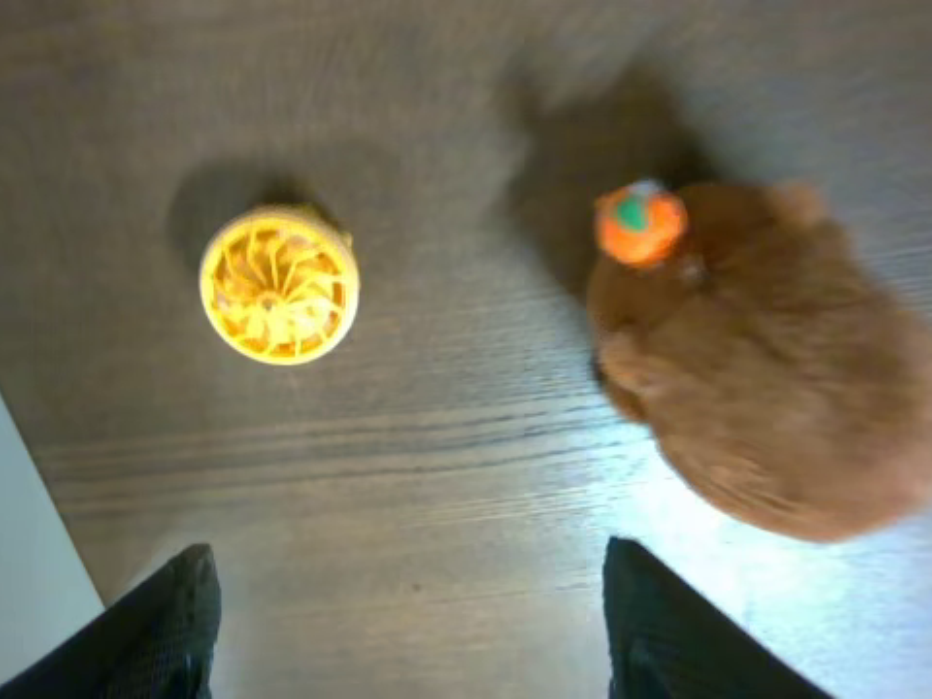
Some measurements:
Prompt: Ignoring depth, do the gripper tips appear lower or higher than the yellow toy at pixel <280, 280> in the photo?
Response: lower

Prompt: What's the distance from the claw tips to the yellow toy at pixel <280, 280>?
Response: 124 mm

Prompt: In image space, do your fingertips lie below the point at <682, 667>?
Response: no

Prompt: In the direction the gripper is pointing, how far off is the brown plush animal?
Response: 67 mm

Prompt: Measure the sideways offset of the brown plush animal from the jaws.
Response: 101 mm right

